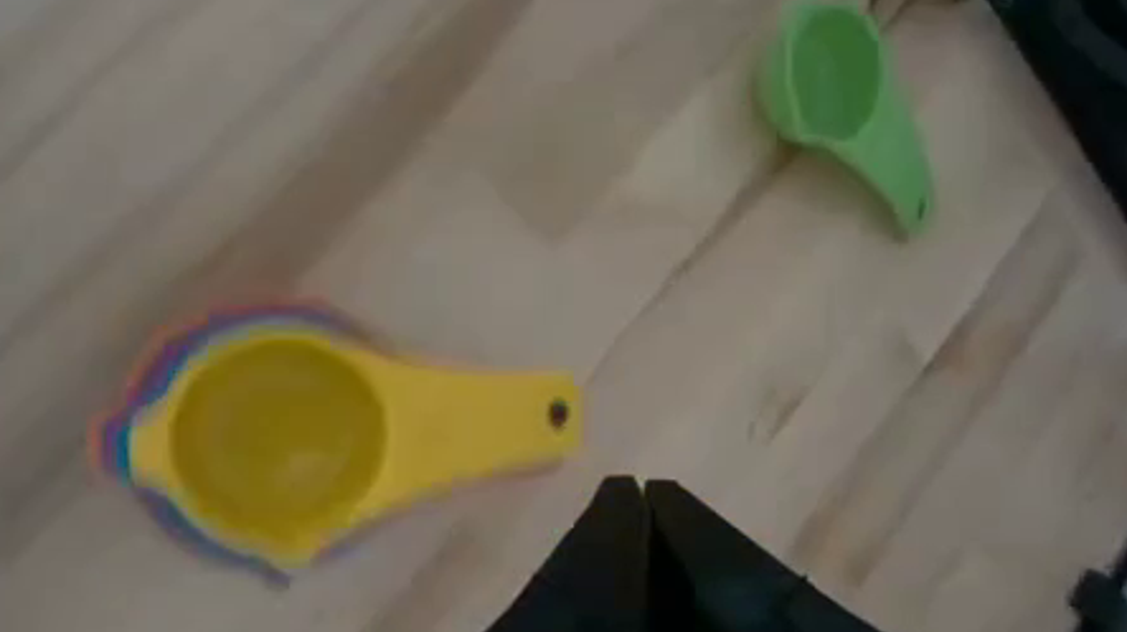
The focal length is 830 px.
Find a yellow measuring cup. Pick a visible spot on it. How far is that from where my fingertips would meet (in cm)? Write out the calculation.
Where the fingertips would meet: pixel (655, 526), depth ≈ 11.0 cm
Yellow measuring cup: pixel (305, 430), depth ≈ 25.2 cm
Ahead = object depth - fingertip depth = 25.2 - 11.0 = 14.2 cm
Right of the fingertips ≈ -9.4 cm
Down from the fingertips ≈ -0.5 cm
Distance = √(ahead² + right² + down²) = √(14.2² + (-9.4)² + (-0.5)²) = 17.0 cm
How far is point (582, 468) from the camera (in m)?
0.35
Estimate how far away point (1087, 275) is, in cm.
47.2
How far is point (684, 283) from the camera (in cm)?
36.8
